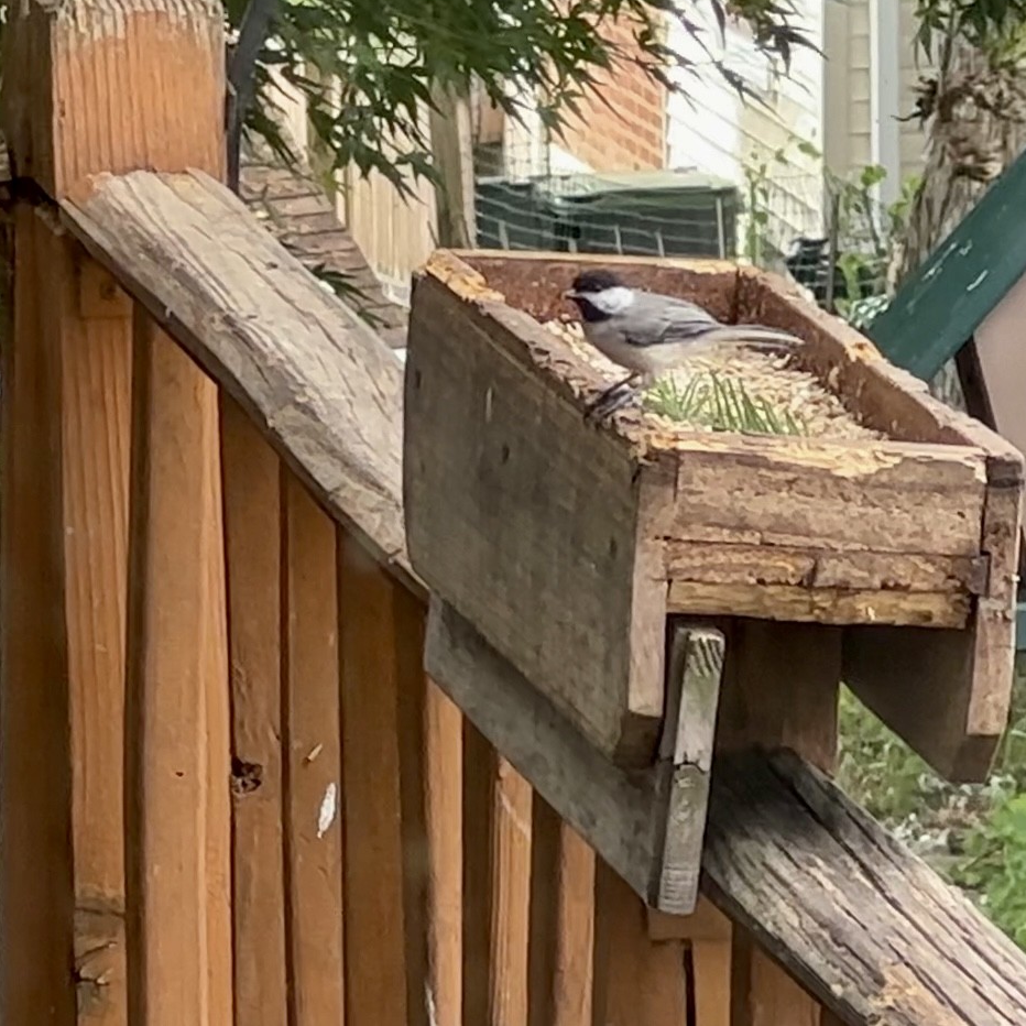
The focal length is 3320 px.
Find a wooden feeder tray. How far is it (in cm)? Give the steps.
Pixel: (700, 511)
Edges: (410, 407), (1012, 620)
Size in the image = sqrt((1012 - 410)**2 + (620 - 407)**2) = 639 px
Real size ~ 30.6 cm
Depth = focal length * real size / size in the image = 3320 * 30.6 / 639 = 159.0 cm
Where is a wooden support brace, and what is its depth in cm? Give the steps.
Pixel: (582, 773)
Edges: (427, 628), (701, 833)
Size in the image = sqrt((701 - 427)**2 + (833 - 628)**2) = 342 px
Real size ~ 17.2 cm
Depth = focal length * real size / size in the image = 3320 * 17.2 / 342 = 167.0 cm
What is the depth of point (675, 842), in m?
1.602
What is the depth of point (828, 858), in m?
1.606
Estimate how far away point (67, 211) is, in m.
2.565
